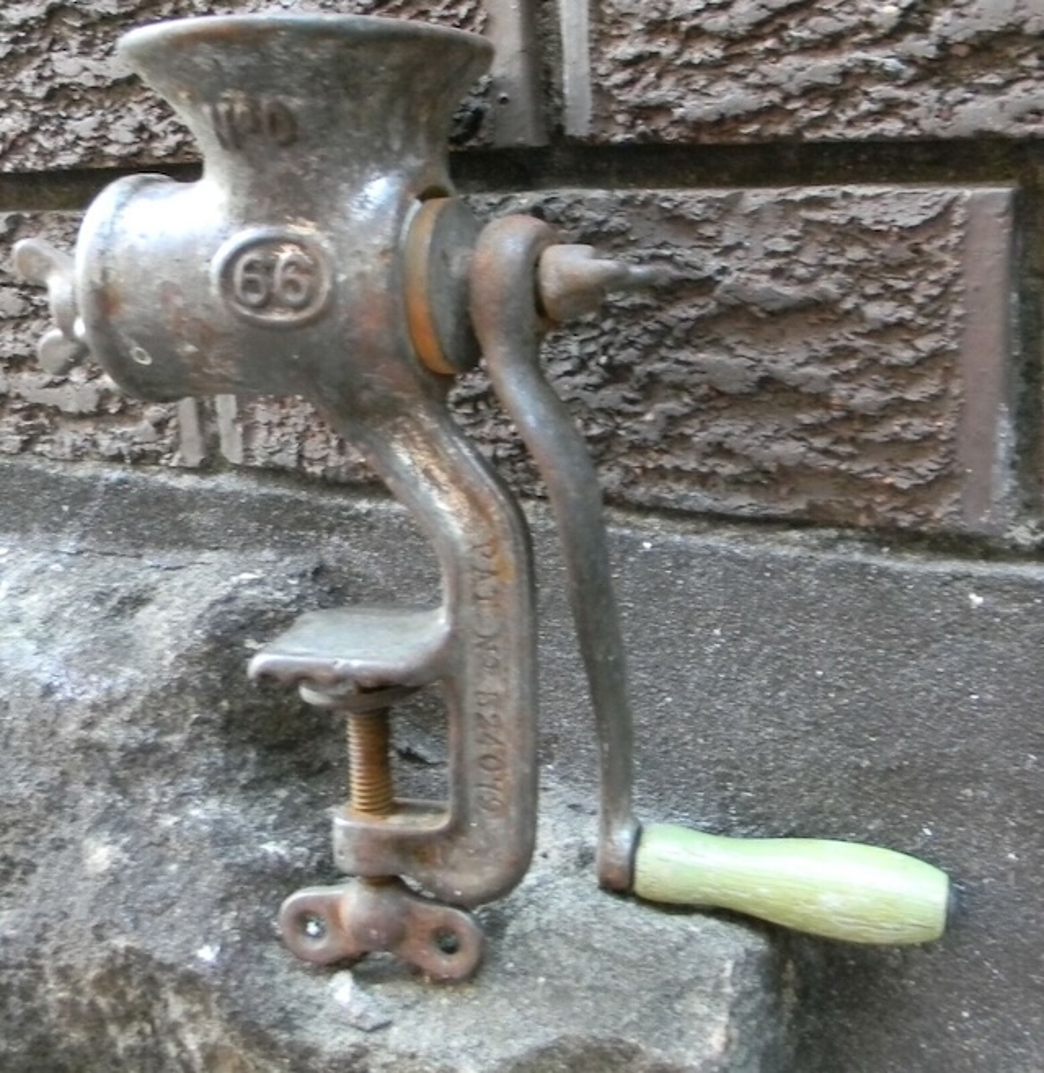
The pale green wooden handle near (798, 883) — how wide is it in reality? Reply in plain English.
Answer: 0.8 in or so.
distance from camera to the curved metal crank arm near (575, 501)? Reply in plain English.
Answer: I'd say 17.8 in.
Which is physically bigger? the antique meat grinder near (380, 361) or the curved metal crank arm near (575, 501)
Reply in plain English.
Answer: The antique meat grinder.
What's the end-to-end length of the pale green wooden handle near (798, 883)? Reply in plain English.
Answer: Probably 3.1 in.
